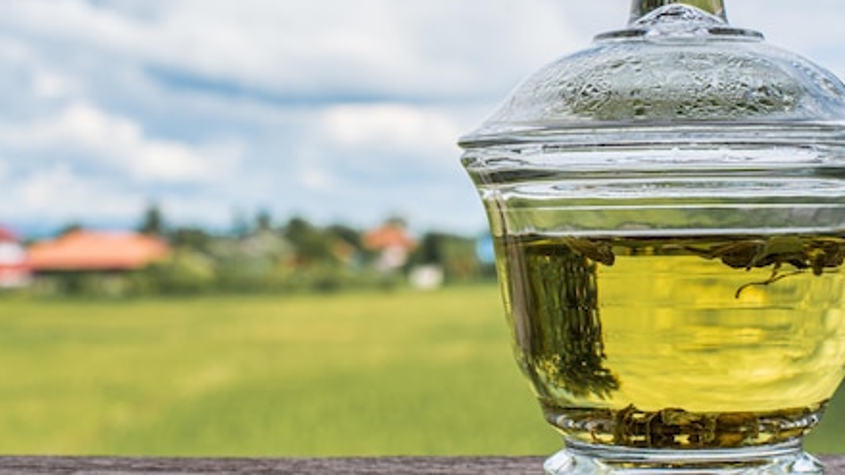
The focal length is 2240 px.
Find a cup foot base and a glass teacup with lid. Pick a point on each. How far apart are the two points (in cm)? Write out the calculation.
Cup foot base: at (684, 472), depth ≈ 48.2 cm
Glass teacup with lid: at (684, 245), depth ≈ 46.2 cm
Difference across the image ≈ 4.9 cm
Depth difference = 48.2 − 46.2 = 2.0 cm
Distance = √(difference across the image² + depth difference²) = √(4.9² + 2.0²) = 5.3 cm
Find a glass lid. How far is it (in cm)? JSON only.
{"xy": [680, 75], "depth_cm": 47.9}
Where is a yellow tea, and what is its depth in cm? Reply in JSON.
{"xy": [686, 335], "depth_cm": 46.2}
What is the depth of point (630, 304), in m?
0.463
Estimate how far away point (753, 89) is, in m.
0.478
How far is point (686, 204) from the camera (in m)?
0.464
